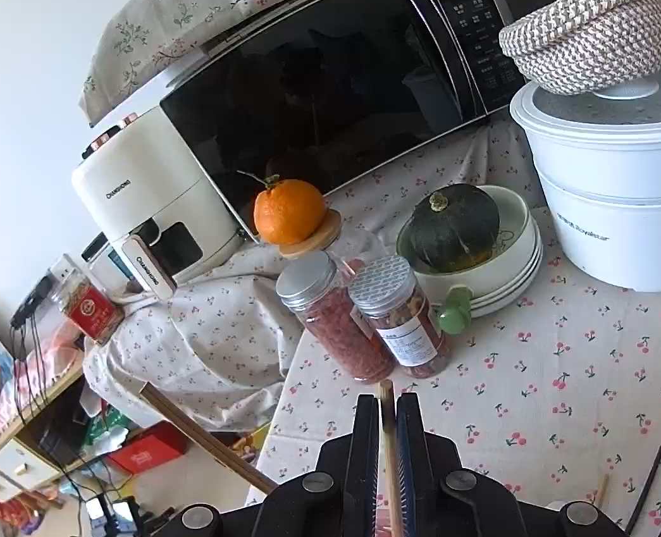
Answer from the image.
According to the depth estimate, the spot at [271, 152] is 493 millimetres from the camera.
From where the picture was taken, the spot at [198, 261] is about 626 millimetres away.
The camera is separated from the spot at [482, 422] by 300 millimetres.
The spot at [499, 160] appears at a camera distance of 550 millimetres.
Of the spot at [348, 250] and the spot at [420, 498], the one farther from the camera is the spot at [348, 250].
